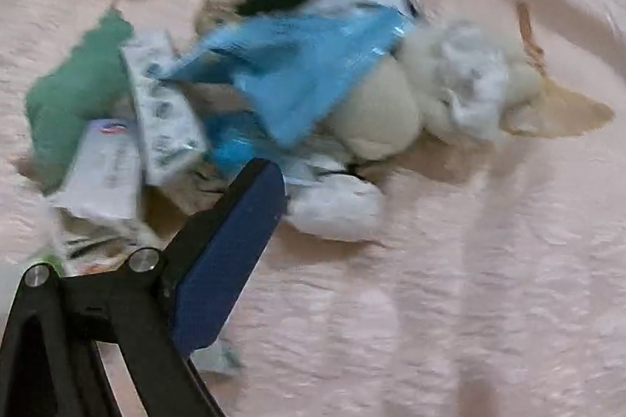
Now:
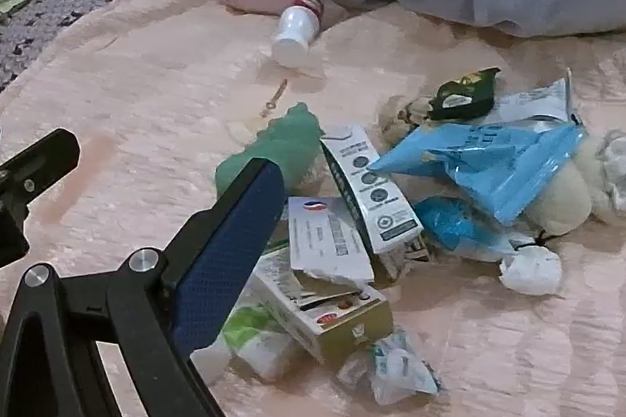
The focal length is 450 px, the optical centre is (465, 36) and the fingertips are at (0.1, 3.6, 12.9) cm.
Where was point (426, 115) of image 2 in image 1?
[233, 9]
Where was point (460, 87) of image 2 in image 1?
out of view
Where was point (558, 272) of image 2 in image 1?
[373, 211]
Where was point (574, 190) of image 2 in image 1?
[392, 97]
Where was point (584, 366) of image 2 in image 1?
[414, 346]
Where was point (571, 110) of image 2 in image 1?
out of view
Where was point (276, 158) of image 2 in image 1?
[83, 74]
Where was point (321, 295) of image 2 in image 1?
[90, 239]
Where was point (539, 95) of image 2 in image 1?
out of view
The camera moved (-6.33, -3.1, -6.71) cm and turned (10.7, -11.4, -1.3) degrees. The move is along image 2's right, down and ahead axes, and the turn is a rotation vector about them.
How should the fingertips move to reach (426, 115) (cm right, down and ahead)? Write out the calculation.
In image 1: (233, 9)
Lens distortion: too large to triangulate
Depth by eye ~ 35.4 cm
Right of the camera = (x - centre x) * depth / focal length = (426 - 465) * 35.4 / 450 = -3.1 cm
Down from the camera = (y - centre y) * depth / focal length = (115 - 36) * 35.4 / 450 = 6.2 cm
Offset = (right, down, depth) - fingertips = (-3.1, 6.2, 35.4) - (0.1, 3.6, 12.9) = (-3.2, 2.6, 22.5) cm
Between the fingers? no
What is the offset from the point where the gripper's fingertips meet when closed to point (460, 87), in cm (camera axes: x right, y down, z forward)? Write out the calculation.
In image 1: out of view, so can't triangulate
Depth by eye ~ 37.0 cm
Right of the camera = (x - centre x) * depth / focal length = (460 - 465) * 37.0 / 450 = -0.4 cm
Down from the camera = (y - centre y) * depth / focal length = (87 - 36) * 37.0 / 450 = 4.2 cm
Offset = (right, down, depth) - fingertips = (-0.4, 4.2, 37.0) - (0.1, 3.6, 12.9) = (-0.5, 0.6, 24.1) cm
Between the fingers? no
